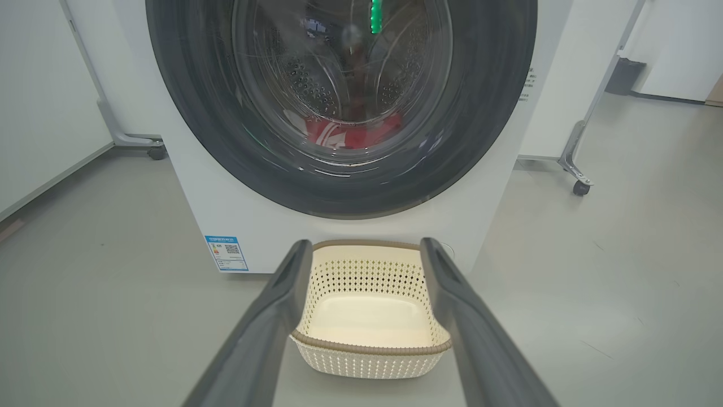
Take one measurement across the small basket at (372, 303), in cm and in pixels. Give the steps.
Real size ≈ 21.7 cm
Edges: (369, 378), (376, 241)
Size in pixels = √((376 − 369)² + (378 − 241)²) = 137 px
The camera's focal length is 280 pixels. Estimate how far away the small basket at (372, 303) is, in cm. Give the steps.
Distance from the camera = focal length × real size / size in pixels = 280 × 21.7 / 137 = 44.4 cm
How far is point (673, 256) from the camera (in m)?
0.701
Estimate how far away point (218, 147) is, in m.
0.367
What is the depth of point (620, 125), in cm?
156.1
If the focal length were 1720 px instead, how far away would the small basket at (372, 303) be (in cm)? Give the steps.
Distance from the camera = focal length × real size / size in pixels = 1720 × 21.7 / 137 = 272.4 cm
